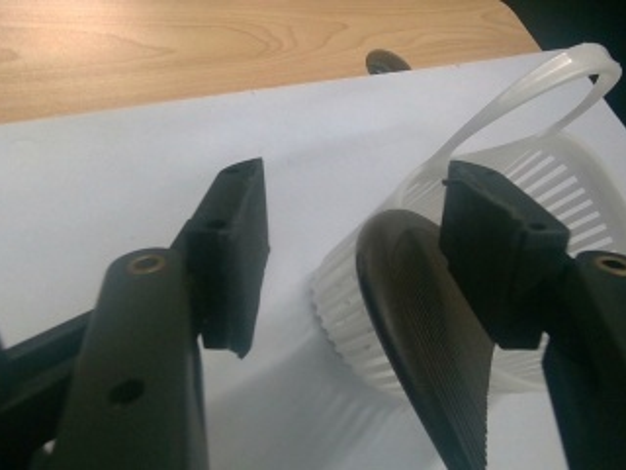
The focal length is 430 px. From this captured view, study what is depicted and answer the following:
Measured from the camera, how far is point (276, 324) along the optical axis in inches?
8.08

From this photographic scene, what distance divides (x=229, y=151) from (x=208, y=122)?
0.021 m

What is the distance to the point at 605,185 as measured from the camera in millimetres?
200

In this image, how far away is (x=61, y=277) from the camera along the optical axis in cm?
17.9

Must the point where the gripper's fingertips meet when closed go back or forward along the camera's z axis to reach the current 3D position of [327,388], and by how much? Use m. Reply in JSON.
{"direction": "forward", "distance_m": 0.093}

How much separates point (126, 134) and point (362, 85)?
6.40 inches

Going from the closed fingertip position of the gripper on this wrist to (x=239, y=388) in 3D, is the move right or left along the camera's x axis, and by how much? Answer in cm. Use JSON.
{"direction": "left", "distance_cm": 4.1}

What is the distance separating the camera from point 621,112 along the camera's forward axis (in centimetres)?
47.6

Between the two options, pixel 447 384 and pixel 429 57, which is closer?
pixel 447 384

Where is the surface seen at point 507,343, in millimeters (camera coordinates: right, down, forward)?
(42, 24, 90)

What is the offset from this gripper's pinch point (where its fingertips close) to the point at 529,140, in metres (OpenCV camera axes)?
(0.087, -0.038, 0.077)

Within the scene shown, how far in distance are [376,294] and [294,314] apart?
14.4 centimetres

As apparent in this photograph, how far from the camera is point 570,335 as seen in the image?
0.234 ft

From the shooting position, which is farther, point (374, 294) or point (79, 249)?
point (79, 249)

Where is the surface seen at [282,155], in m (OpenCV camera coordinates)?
(-0.017, -0.046, 0.249)

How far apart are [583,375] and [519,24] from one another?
532 millimetres

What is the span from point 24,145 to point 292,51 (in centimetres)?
19.2

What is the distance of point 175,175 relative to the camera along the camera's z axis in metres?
0.218

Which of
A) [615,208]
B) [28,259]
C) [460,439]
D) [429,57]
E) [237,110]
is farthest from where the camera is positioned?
[429,57]

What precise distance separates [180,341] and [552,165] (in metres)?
0.209

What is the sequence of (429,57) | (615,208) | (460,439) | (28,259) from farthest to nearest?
(429,57)
(615,208)
(28,259)
(460,439)

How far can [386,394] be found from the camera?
0.210 metres

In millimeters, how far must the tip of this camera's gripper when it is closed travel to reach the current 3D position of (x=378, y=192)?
162

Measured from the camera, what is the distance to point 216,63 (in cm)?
28.4

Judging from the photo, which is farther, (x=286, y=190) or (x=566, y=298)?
(x=286, y=190)

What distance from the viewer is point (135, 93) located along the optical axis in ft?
0.827

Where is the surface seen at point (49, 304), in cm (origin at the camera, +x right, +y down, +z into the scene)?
(-10.5, 2.8, 17.3)
